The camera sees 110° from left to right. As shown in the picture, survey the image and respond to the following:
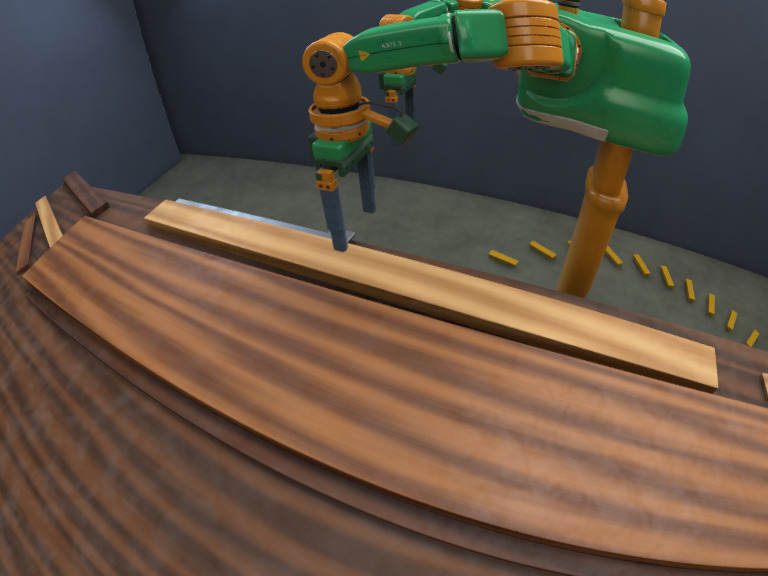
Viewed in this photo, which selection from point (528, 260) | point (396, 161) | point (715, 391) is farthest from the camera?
point (396, 161)

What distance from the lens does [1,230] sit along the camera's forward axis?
1.589 metres

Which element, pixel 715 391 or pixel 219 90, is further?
pixel 219 90

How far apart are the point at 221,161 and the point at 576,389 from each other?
2.943 metres

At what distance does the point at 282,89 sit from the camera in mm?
2182

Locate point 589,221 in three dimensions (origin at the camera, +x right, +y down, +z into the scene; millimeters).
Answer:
(446, -144, 779)

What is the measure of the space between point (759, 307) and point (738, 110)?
1.035 metres

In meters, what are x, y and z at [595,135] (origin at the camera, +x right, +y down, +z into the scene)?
(0.362, -0.261, 0.583)

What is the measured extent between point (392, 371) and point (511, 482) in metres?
0.206

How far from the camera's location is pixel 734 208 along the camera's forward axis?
148.5 centimetres

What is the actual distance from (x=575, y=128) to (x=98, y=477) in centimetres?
95.0

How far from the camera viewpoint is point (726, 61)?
3.514 feet

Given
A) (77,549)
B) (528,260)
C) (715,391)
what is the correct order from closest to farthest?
(77,549) → (715,391) → (528,260)

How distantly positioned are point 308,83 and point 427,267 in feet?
6.297

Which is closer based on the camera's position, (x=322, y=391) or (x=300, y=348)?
(x=322, y=391)

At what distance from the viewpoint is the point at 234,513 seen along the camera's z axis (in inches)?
16.32

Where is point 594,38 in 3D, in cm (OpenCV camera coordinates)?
(33.2, -39.3, 48.1)

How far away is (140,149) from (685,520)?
3312mm

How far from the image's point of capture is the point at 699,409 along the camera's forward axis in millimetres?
415

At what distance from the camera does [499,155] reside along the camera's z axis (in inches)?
77.26

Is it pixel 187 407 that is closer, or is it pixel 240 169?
pixel 187 407

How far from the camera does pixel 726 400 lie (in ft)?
1.357

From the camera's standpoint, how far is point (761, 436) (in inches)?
14.25
